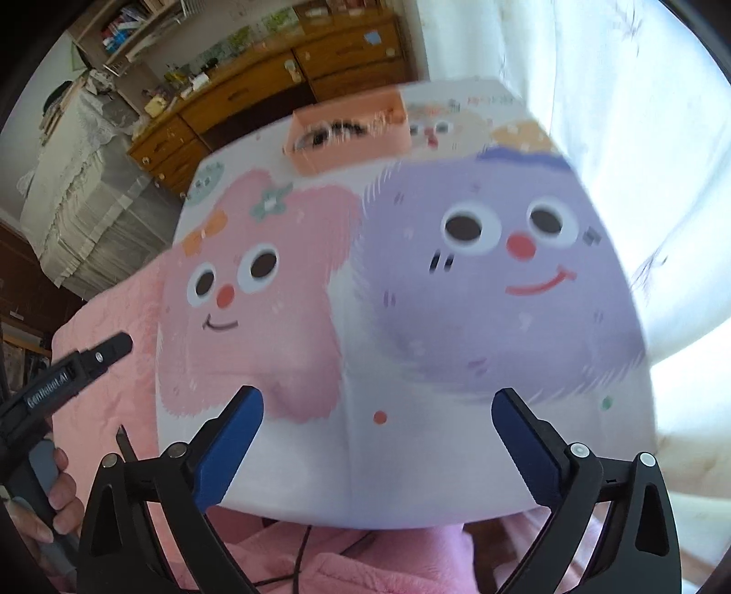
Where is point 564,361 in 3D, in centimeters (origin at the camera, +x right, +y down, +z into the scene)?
(18.4, 4.6, 22.9)

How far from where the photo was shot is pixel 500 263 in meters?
0.27

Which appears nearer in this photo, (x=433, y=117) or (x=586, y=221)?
(x=586, y=221)

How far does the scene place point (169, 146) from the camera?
0.77 metres

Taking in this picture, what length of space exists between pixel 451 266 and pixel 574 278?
0.14 metres

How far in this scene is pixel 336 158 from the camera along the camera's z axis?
0.34 m

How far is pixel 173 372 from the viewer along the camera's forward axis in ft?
1.09

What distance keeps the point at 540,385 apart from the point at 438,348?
0.11m

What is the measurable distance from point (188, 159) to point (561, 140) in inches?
51.67

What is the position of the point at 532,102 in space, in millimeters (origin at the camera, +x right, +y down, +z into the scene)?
(254, -349, 310)

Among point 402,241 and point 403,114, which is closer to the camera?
point 402,241

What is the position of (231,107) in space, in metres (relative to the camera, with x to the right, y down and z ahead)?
(-0.539, -0.764, 0.717)

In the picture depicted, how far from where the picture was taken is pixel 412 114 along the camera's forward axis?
0.37 m

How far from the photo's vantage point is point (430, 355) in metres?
0.26

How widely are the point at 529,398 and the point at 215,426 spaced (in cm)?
25.2

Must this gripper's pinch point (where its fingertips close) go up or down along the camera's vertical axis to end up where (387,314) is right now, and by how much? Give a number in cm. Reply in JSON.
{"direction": "up", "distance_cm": 3.6}

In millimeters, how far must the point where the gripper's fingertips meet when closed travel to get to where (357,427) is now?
150

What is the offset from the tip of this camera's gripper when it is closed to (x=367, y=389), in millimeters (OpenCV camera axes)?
(-11, 36, 137)

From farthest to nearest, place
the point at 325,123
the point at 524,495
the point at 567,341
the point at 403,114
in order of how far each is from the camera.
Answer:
the point at 325,123, the point at 403,114, the point at 567,341, the point at 524,495

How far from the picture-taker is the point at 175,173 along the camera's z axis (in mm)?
914

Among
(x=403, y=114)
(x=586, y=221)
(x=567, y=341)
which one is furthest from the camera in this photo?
(x=403, y=114)

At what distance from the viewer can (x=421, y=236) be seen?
11.84 inches

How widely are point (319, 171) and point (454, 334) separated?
292 mm

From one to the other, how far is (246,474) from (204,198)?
48.0 centimetres

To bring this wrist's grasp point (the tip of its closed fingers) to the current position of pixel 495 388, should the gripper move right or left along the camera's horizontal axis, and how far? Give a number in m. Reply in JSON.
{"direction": "right", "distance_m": 0.108}

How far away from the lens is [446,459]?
0.758 feet

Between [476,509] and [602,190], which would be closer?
[476,509]
